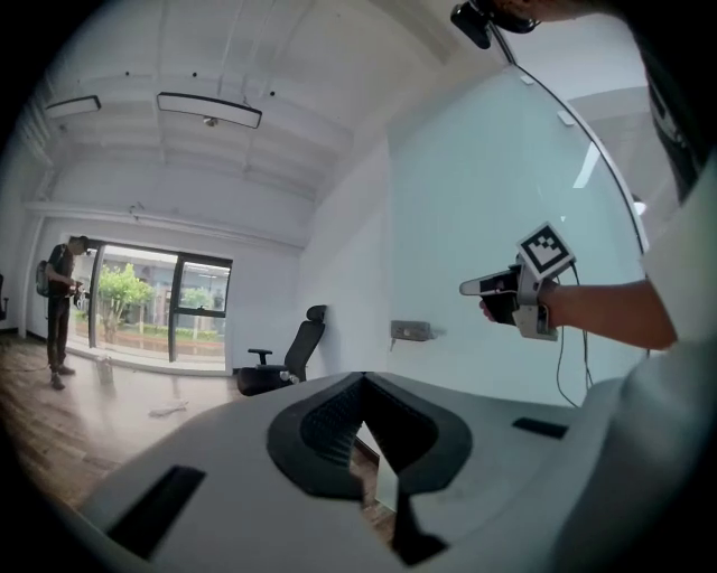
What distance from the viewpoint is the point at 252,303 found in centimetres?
237.3

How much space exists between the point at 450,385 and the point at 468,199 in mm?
678

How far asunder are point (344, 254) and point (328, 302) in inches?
20.29

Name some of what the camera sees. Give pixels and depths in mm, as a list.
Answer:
- handle [411,330]: 623 mm

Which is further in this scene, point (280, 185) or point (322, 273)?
point (280, 185)

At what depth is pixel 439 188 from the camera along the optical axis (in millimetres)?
621

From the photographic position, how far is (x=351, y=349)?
127.9 centimetres

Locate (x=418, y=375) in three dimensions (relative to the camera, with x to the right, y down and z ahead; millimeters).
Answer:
(231, 352, 606)

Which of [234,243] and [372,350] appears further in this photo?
[234,243]

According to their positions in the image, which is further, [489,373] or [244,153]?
[244,153]

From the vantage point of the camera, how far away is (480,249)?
49.1cm

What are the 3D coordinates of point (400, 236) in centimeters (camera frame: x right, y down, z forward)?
(19.0, -23.8, 76.6)

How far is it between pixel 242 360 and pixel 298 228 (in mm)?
2372

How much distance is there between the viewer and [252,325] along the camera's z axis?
2.337 metres

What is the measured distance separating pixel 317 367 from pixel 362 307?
40.48 inches

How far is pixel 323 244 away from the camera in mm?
1983

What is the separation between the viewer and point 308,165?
237.4 centimetres

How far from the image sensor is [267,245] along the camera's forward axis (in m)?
2.486
